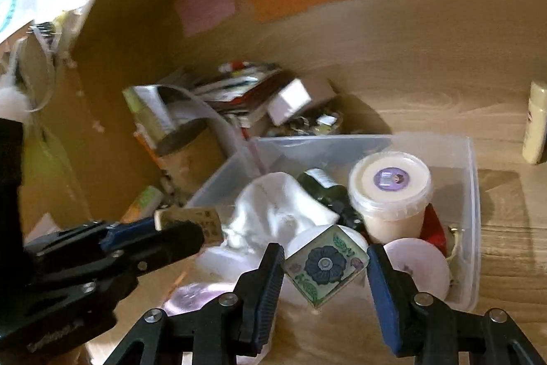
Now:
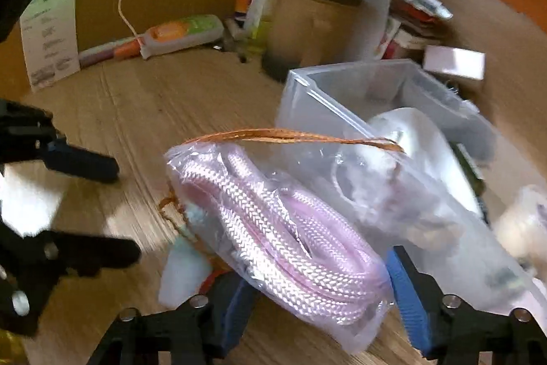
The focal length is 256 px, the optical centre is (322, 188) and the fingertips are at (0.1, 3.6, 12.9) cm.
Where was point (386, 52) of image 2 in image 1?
[245, 136]
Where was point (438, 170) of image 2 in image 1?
[289, 209]
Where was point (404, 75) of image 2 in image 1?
[257, 148]
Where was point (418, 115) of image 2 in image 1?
[264, 180]
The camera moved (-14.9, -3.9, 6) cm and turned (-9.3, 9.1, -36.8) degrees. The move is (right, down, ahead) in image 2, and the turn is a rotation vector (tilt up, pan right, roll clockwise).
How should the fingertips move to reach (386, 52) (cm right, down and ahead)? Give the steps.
In image 1: (245, 136)
Lens distortion: too large to triangulate
Estimated depth ≈ 25.0 cm
Right of the camera ≈ 7.1 cm
Down from the camera ≈ -15.1 cm
Offset = (right, down, depth) - fingertips = (7.1, -15.1, 25.0) - (0.1, 3.6, 12.9) = (7.0, -18.7, 12.1) cm
Would the fingertips close on that exact spot? no
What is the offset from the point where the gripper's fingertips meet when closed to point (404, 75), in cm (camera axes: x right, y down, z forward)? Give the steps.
In image 1: (257, 148)
Lens distortion: too large to triangulate
Estimated depth ≈ 22.5 cm
Right of the camera ≈ 8.0 cm
Down from the camera ≈ -11.0 cm
Offset = (right, down, depth) - fingertips = (8.0, -11.0, 22.5) - (0.1, 3.6, 12.9) = (7.9, -14.6, 9.6) cm
Would the fingertips close on that exact spot? no
